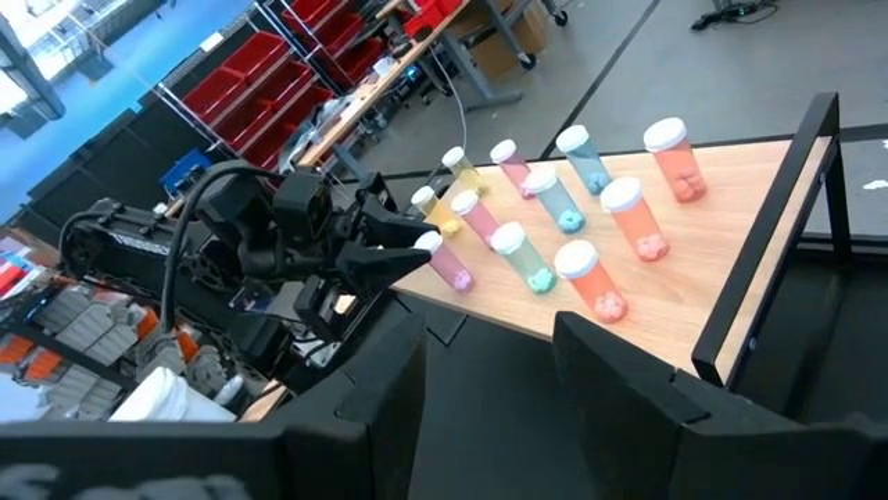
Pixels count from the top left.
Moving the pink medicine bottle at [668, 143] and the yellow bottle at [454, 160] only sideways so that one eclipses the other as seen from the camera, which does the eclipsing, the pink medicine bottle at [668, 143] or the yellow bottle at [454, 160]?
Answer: the pink medicine bottle
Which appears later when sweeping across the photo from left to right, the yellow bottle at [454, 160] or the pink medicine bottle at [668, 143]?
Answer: the pink medicine bottle
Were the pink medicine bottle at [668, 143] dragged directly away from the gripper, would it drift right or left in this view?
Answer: right
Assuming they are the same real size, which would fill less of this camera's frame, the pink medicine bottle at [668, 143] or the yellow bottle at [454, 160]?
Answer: the yellow bottle
